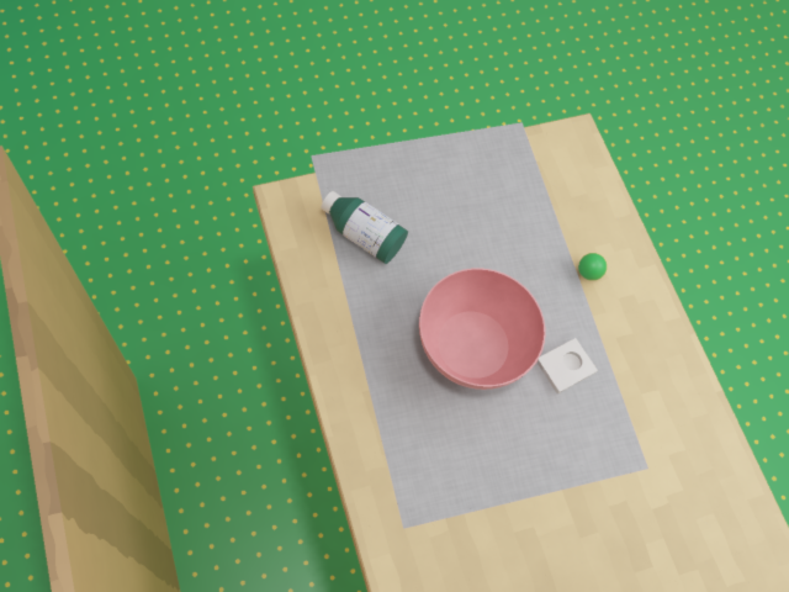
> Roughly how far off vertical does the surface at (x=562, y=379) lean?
about 89°
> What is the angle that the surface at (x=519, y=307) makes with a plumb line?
about 24°
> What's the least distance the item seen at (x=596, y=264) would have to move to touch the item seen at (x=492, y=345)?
about 115 mm
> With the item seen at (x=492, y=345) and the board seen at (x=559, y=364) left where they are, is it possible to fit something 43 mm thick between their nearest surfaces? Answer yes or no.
no
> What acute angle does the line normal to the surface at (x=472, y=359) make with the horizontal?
about 90°
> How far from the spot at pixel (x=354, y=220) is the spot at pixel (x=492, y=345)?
about 253 mm
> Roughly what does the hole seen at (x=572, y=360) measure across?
about 27 mm
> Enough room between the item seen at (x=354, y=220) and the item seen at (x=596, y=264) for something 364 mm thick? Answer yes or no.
no
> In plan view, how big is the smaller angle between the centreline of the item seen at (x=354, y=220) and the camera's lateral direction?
about 36°
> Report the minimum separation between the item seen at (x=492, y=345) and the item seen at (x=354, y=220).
about 85 mm
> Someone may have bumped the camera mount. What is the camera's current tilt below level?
about 65°
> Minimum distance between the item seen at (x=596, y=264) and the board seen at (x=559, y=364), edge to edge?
about 90 mm
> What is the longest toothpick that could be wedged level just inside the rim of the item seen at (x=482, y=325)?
about 159 mm
